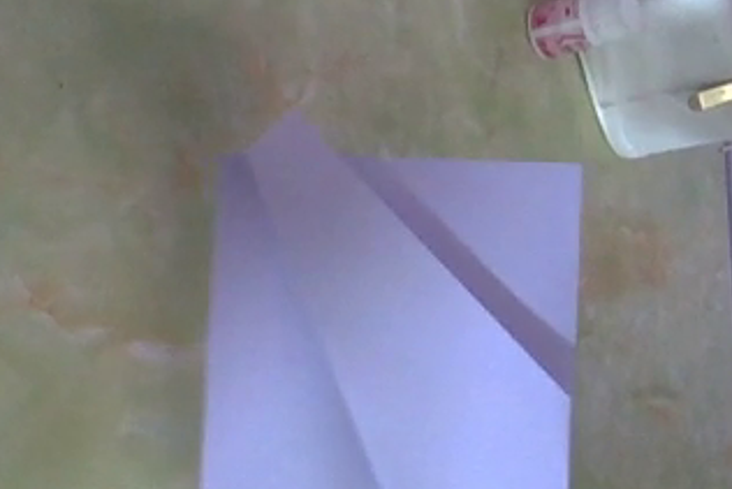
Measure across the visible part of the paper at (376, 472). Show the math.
Real size ≈ 9.3 cm
Endpoints: (204, 463), (565, 483)
Size in pixels = sqrt((565 - 204)^2 + (483 - 463)^2) = 362 px
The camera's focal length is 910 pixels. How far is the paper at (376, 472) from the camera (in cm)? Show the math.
Distance = focal length * real size / size in pixels = 910 * 9.3 / 362 = 23.4 cm
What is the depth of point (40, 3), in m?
0.248
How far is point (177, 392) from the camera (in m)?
0.273
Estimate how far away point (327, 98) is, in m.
0.342
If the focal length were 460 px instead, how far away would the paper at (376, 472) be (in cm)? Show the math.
Distance = focal length * real size / size in pixels = 460 * 9.3 / 362 = 11.8 cm
